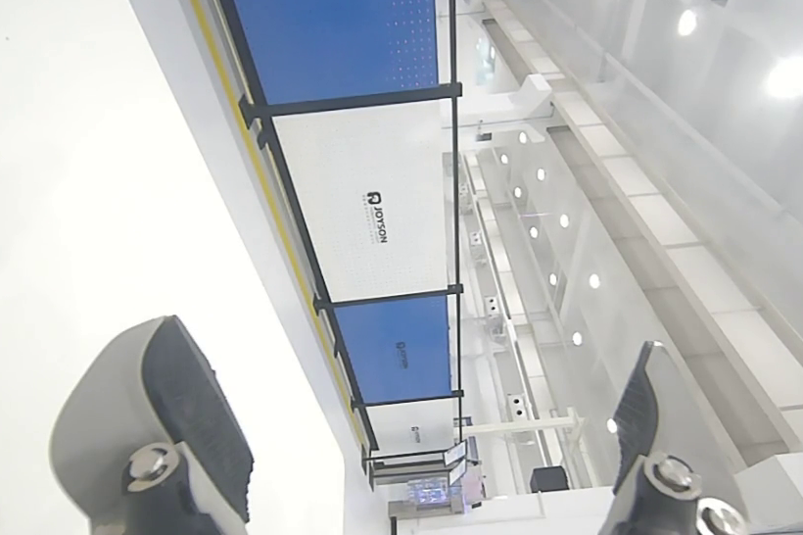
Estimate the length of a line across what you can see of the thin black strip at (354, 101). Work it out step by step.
Physical size ≈ 93.8 cm
Endpoints: (251, 114), (461, 89)
Size in the image = √((461 − 251)² + (114 − 89)²) = 211 px
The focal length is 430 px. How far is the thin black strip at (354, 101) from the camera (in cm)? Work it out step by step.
Depth = focal length × physical size / size in the image = 430 × 93.8 / 211 = 191.2 cm
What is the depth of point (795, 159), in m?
4.022
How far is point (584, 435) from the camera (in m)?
4.982
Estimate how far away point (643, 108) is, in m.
5.539
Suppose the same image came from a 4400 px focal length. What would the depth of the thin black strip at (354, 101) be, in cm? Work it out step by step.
Depth = focal length × physical size / size in the image = 4400 × 93.8 / 211 = 1956.0 cm
